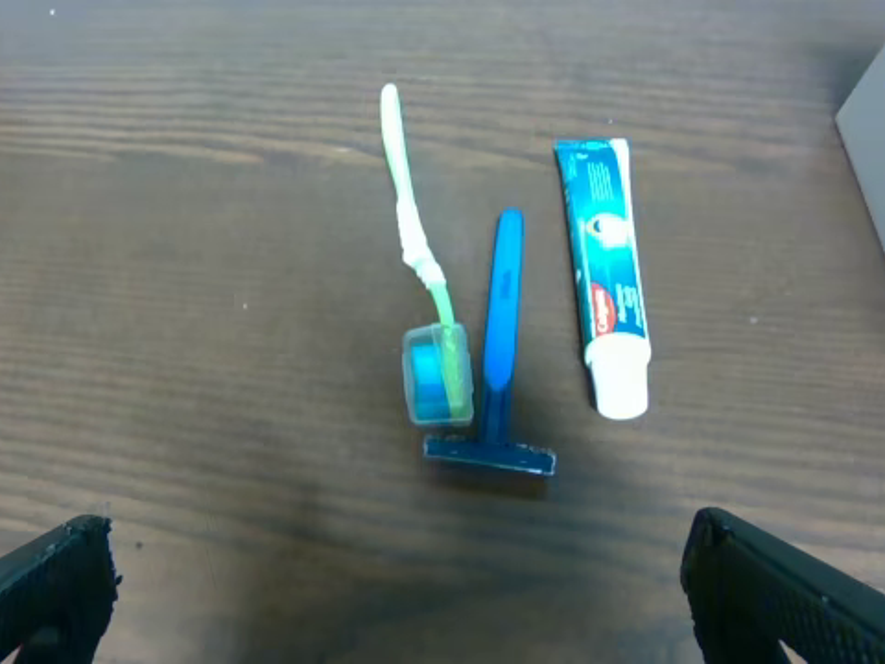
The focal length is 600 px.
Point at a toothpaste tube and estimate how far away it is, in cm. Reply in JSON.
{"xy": [592, 159], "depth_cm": 25.7}
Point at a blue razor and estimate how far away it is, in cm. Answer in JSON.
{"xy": [495, 452], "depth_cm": 19.5}
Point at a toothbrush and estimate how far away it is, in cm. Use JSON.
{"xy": [415, 251], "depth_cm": 25.0}
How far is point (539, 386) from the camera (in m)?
0.22
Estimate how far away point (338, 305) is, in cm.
24.2
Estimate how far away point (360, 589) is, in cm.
18.2
